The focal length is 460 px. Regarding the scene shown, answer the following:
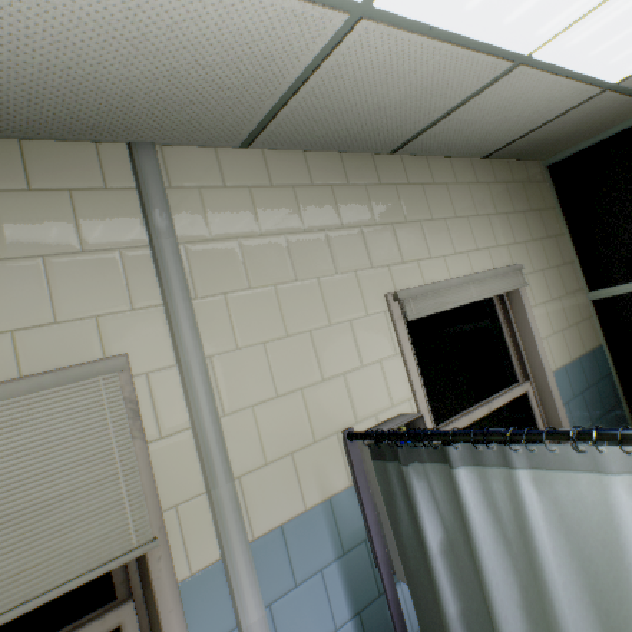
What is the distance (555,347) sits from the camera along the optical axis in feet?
11.0

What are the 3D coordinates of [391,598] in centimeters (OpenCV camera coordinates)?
(31, 108, 186)

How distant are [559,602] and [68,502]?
1.50m

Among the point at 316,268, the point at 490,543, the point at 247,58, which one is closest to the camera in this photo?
the point at 490,543

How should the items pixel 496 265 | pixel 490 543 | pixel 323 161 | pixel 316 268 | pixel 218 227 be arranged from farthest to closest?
pixel 496 265 → pixel 323 161 → pixel 316 268 → pixel 218 227 → pixel 490 543

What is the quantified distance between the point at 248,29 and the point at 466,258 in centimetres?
210

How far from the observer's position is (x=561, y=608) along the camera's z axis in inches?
49.5

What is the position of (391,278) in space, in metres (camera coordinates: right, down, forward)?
(0.45, -0.23, 2.61)

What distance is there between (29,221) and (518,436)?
1791 mm

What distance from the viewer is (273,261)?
7.31 feet

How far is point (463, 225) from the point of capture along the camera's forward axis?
306cm

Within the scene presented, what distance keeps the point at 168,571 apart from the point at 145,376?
68 cm

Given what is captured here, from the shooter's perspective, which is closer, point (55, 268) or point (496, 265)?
point (55, 268)

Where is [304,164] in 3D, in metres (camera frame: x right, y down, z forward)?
(-0.05, -0.83, 2.43)

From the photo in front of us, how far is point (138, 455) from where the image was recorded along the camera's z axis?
70.1 inches

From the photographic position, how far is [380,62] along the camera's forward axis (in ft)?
5.65

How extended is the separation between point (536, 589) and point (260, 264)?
1.61 meters

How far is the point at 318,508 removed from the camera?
2.13 meters

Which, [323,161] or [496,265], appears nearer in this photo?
[323,161]

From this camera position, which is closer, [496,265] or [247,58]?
[247,58]

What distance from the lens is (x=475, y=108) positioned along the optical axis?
7.72ft

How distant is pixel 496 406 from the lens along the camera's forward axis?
9.97ft

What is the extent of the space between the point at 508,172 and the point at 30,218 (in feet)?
10.6
